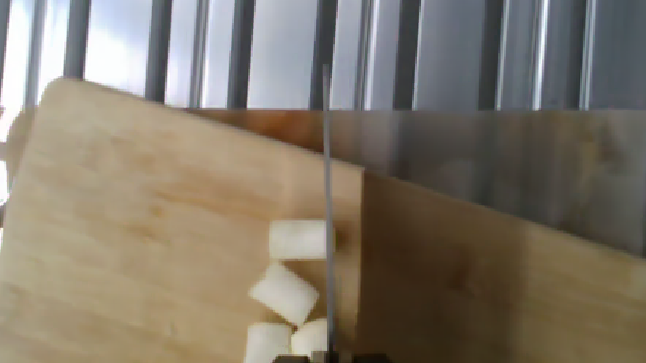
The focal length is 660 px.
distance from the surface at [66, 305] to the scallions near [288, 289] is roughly 10.2 cm
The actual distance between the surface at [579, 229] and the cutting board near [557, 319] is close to 4.5 cm.
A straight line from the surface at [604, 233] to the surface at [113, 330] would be 22.8 cm long.
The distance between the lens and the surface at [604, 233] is 30.3 cm.
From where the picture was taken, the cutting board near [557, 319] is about 28.6 cm away.
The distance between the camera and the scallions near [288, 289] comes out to 28.2 cm.
